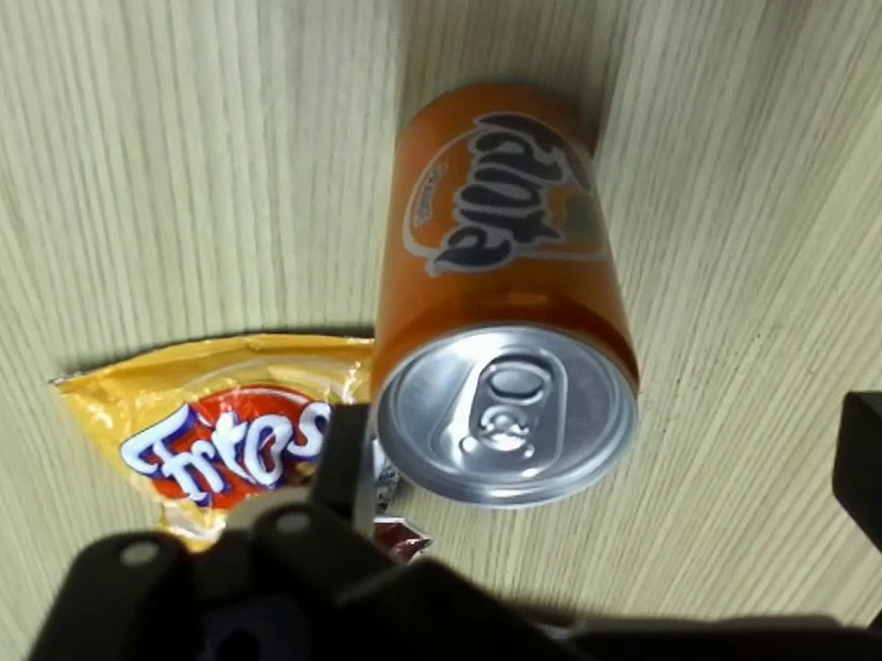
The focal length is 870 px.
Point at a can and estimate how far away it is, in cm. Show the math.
Position in the image: (506, 372)
Edges: (380, 294), (620, 294)
Size in pixels = 620 − 380 = 240 px
True size ≈ 5.2 cm
Distance from the camera = focal length × true size / size in pixels = 870 × 5.2 / 240 = 18.9 cm
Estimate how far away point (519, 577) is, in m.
0.39
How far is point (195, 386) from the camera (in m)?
0.30
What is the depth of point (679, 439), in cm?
32.8
